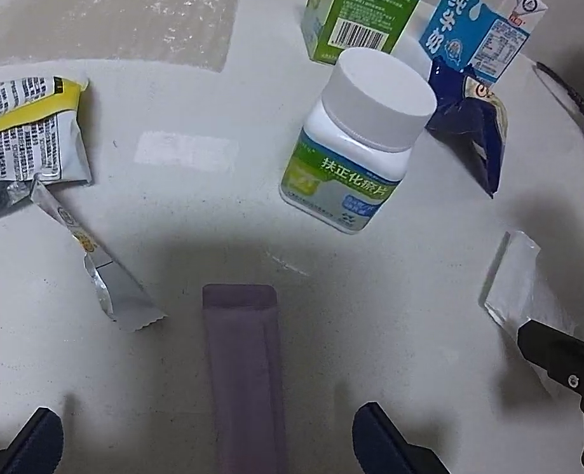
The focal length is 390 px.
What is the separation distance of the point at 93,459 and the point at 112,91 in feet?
0.566

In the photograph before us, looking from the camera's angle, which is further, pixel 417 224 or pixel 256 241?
pixel 417 224

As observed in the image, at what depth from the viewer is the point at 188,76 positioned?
0.648ft

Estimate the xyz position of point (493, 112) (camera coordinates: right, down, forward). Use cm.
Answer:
(11.6, -7.3, 19.3)

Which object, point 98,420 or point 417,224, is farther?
point 417,224

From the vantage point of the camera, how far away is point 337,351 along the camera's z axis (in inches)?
5.57

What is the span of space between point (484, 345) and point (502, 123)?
0.127 meters

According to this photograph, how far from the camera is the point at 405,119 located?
0.389ft

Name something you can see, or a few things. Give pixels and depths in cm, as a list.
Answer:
- silver strip (108, 273): 13.0 cm
- long purple sachet (248, 401): 12.2 cm
- pouch (513, 280): 18.1 cm
- yellow-silver wrapper (0, 146): 12.3 cm
- white-capped pill bottle (356, 146): 13.1 cm

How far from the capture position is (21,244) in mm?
127

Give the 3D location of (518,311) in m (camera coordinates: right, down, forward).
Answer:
(0.118, 0.031, 0.174)

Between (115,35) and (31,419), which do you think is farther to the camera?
(115,35)

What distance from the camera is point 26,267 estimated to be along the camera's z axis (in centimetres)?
12.3

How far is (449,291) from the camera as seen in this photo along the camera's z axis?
17.2cm

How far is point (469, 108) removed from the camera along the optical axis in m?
0.191

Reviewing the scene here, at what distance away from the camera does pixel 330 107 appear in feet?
0.424

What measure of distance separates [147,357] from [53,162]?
8.5 centimetres

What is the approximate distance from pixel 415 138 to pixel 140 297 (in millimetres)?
112
